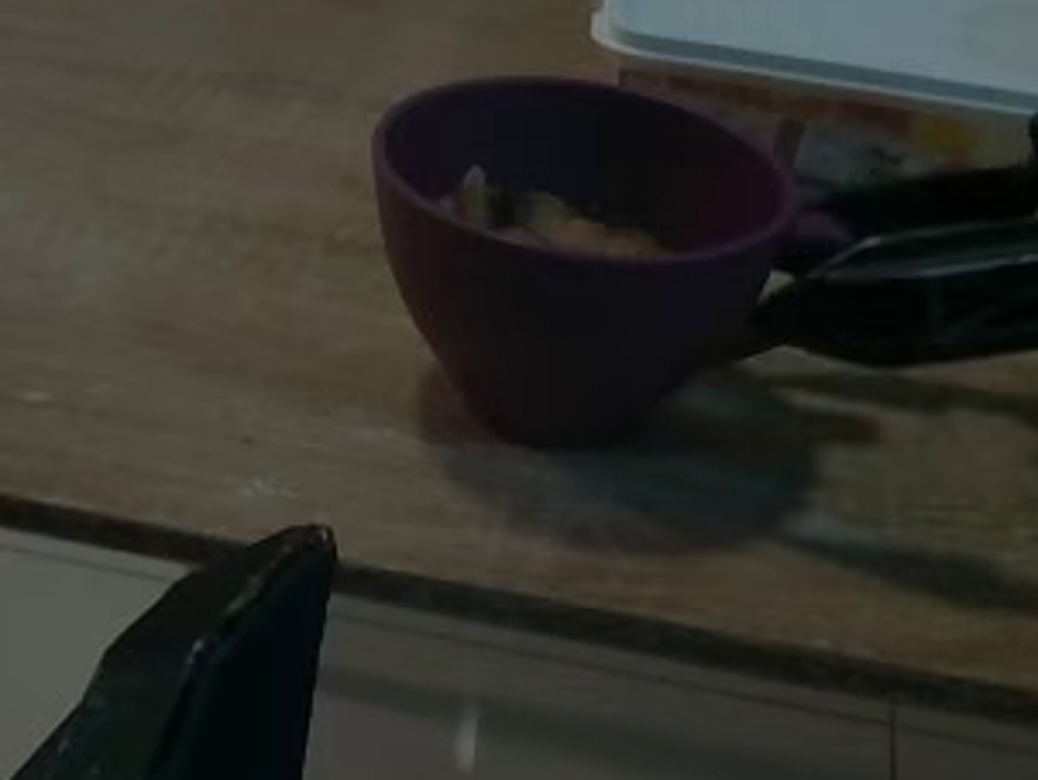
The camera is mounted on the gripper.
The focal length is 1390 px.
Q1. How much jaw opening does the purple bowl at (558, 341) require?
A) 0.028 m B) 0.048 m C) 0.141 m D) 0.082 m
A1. D) 0.082 m

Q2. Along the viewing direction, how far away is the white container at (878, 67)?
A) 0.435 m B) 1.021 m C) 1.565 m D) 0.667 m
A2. A) 0.435 m

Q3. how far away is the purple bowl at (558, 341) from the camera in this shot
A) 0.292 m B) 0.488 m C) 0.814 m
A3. A) 0.292 m

